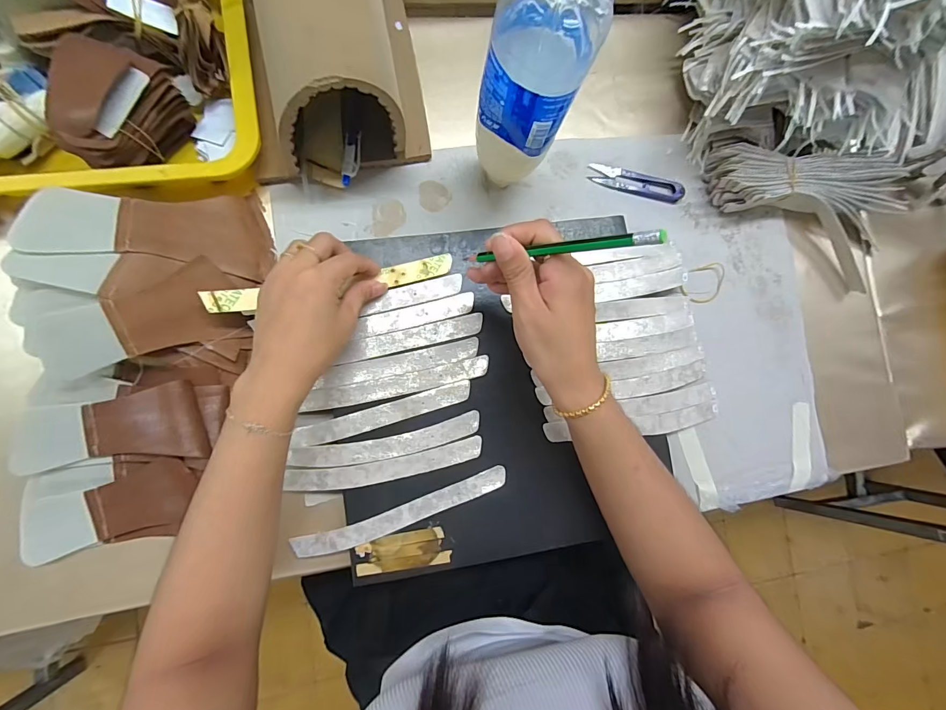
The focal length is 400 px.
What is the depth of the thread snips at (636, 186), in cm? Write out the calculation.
Edge pixels: (587, 167), (685, 193)
Real size ≈ 10.6 cm
Size in pixels = √((685 − 587)² + (193 − 167)²) = 101 px
Distance = focal length × real size / size in pixels = 400 × 10.6 / 101 = 42.0 cm
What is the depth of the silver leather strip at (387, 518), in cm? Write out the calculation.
Edge pixels: (294, 553), (505, 477)
Real size ≈ 19.8 cm
Size in pixels = √((505 − 294)² + (553 − 477)²) = 224 px
Distance = focal length × real size / size in pixels = 400 × 19.8 / 224 = 35.4 cm
